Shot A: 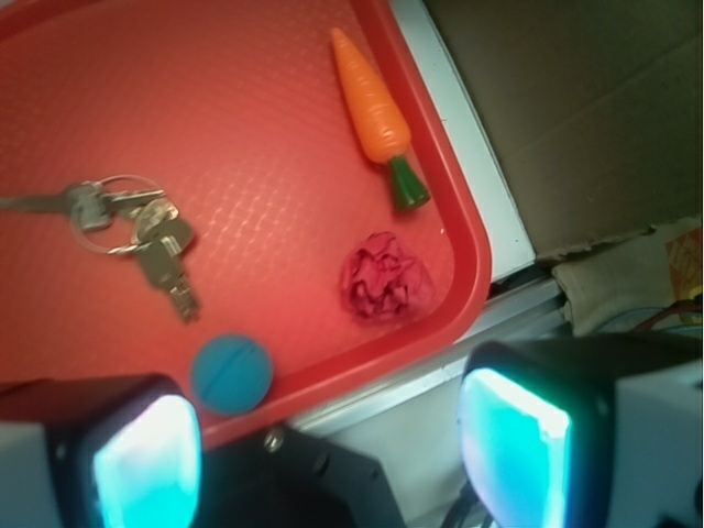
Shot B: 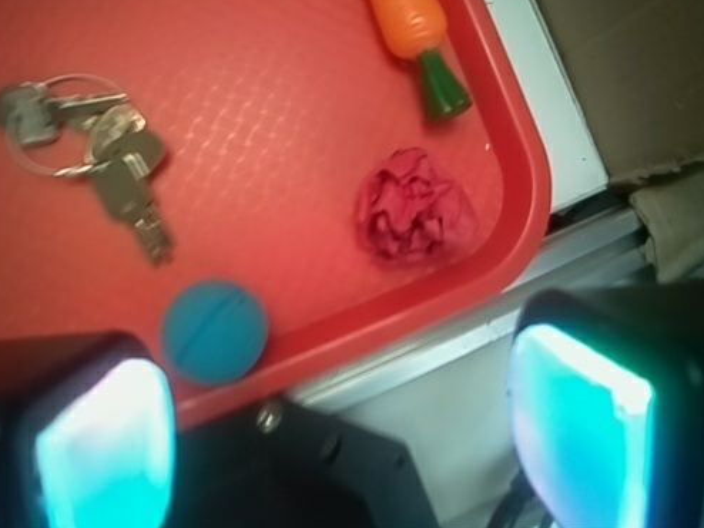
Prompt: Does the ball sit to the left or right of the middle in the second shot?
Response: Left.

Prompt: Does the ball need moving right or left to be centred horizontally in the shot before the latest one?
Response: Right.

